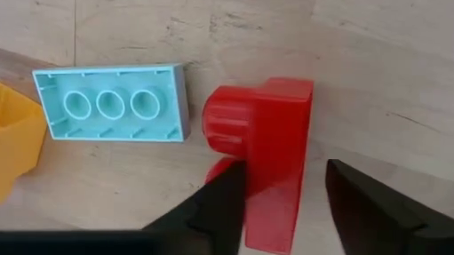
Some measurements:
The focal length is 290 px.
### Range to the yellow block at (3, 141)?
About 11.9 cm

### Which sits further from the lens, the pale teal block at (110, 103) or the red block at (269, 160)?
The pale teal block

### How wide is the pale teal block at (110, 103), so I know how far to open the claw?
About 3.1 cm

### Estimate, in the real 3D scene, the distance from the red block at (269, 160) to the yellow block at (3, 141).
About 11.4 cm

